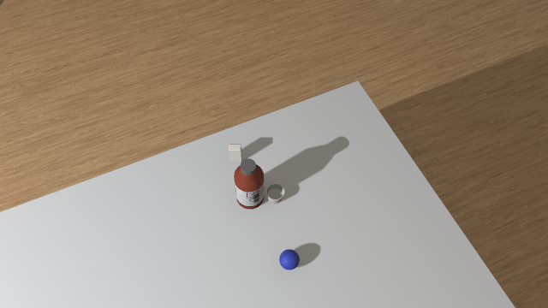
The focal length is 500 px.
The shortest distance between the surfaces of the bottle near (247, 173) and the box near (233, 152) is 6 cm.
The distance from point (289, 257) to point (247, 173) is 18 cm.
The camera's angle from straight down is 31 degrees.
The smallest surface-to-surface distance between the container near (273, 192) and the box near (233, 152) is 9 cm.
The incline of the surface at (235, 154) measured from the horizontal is 89 degrees.
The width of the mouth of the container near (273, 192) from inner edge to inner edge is 4 cm.
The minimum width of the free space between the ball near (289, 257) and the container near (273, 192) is 11 cm.
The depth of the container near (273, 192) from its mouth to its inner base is 2 cm.
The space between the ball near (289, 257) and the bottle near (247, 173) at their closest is 12 cm.
